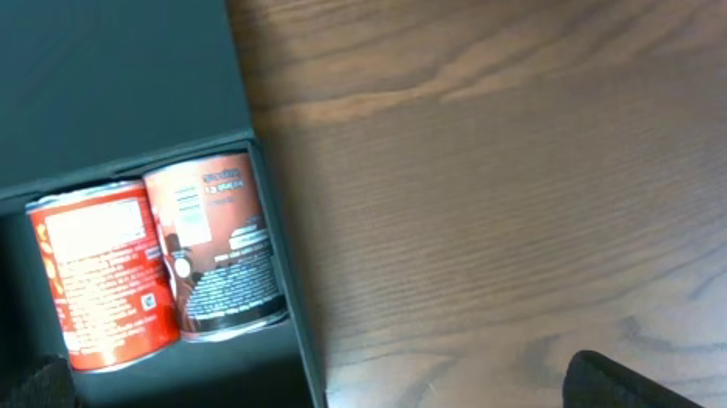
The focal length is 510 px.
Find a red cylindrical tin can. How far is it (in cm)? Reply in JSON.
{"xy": [92, 223], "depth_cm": 27.9}
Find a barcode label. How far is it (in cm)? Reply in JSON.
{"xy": [193, 218], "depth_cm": 27.9}
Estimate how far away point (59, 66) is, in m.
0.29
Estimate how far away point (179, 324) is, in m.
0.30
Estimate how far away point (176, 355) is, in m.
0.35
